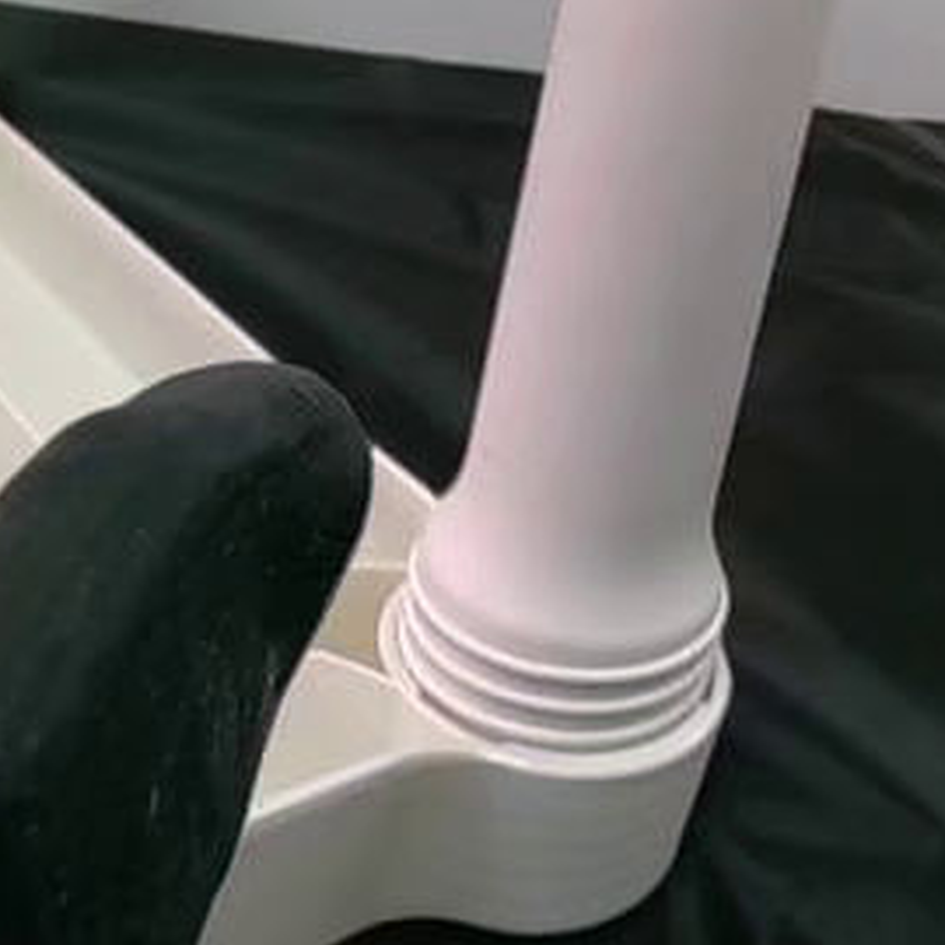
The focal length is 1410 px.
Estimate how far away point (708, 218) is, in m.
0.186
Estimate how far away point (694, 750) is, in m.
0.212
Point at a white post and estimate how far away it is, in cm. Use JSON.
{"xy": [565, 600], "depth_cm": 19.9}
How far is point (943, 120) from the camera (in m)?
0.759
